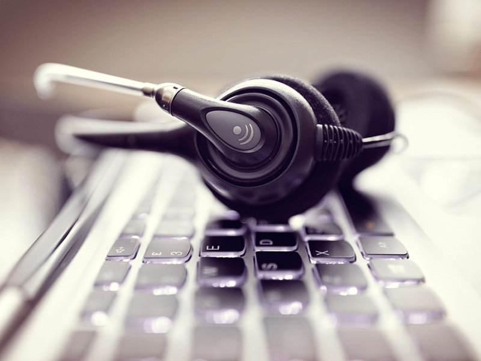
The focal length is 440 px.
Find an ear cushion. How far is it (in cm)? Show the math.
Pixel: (317, 175)
Edges: (281, 221), (320, 94)
Span in the image = √((320 − 281)² + (221 − 94)²) = 133 px
Physical span ≈ 4.5 cm
Distance from the camera = focal length × physical span / span in the image = 440 × 4.5 / 133 = 14.9 cm
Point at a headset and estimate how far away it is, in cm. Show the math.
Pixel: (253, 132)
Edges: (36, 90), (388, 147)
Span in the image = √((388 − 36)² + (147 − 90)²) = 357 px
Physical span ≈ 11.8 cm
Distance from the camera = focal length × physical span / span in the image = 440 × 11.8 / 357 = 14.5 cm
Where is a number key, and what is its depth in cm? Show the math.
Pixel: (168, 251)
Edges: (143, 255), (191, 249)
Span in the image = √((191 − 143)² + (255 − 249)²) = 48 px
Physical span ≈ 1.5 cm
Distance from the camera = focal length × physical span / span in the image = 440 × 1.5 / 48 = 13.8 cm
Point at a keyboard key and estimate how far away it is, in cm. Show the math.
Pixel: (416, 304)
Edges: (386, 293), (445, 314)
Span in the image = √((445 − 386)² + (314 − 293)²) = 63 px
Physical span ≈ 1.7 cm
Distance from the camera = focal length × physical span / span in the image = 440 × 1.7 / 63 = 11.9 cm
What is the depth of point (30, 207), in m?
0.205
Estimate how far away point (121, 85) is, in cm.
15.6
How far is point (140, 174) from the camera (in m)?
0.194
